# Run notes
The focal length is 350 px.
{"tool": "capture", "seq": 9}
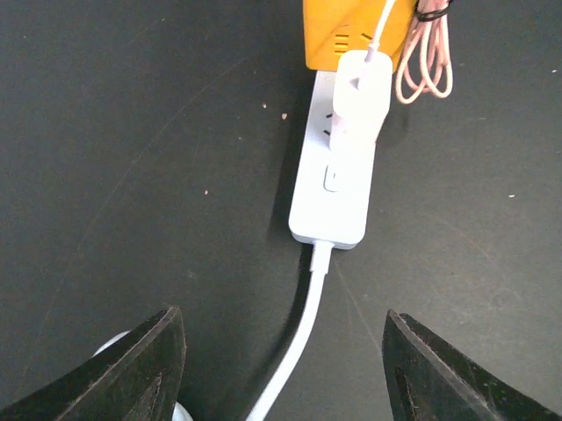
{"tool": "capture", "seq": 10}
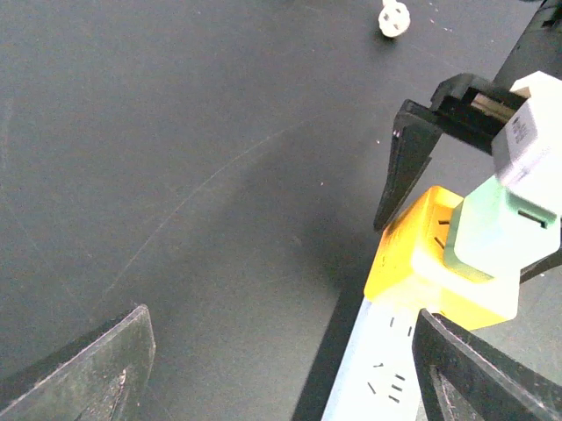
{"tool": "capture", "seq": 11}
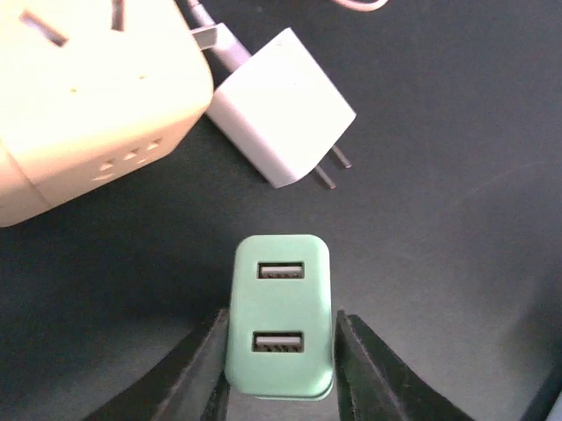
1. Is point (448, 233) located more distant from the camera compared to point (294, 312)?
yes
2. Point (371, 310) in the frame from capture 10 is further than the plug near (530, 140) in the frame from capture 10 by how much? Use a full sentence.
Along the optical axis, point (371, 310) in the frame from capture 10 is offset behind the plug near (530, 140) in the frame from capture 10 by 10.2 centimeters.
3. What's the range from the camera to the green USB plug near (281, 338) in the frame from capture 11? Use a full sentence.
The green USB plug near (281, 338) in the frame from capture 11 is at a depth of 8.7 centimeters.
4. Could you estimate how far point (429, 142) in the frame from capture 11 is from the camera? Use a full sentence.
Point (429, 142) in the frame from capture 11 appears at a camera distance of 19.5 centimeters.
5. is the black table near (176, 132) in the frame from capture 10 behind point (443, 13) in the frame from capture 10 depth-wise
no
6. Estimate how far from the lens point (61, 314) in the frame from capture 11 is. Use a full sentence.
As far as I can tell, point (61, 314) in the frame from capture 11 is 10.5 centimeters from the camera.
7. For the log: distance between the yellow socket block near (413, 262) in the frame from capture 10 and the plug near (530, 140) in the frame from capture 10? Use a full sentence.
The 3D distance between the yellow socket block near (413, 262) in the frame from capture 10 and the plug near (530, 140) in the frame from capture 10 comes to 7.8 centimeters.
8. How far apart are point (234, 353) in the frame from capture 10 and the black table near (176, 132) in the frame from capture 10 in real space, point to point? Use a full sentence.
The Euclidean distance from point (234, 353) in the frame from capture 10 to the black table near (176, 132) in the frame from capture 10 measures 17.5 centimeters.
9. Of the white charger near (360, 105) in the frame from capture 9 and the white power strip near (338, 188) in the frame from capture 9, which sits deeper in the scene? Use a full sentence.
In terms of distance to the camera, between the white charger near (360, 105) in the frame from capture 9 and the white power strip near (338, 188) in the frame from capture 9 the larger belongs to the white power strip.
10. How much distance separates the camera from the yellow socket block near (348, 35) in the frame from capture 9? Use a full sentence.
The yellow socket block near (348, 35) in the frame from capture 9 has a depth from the camera of 20.3 centimeters.
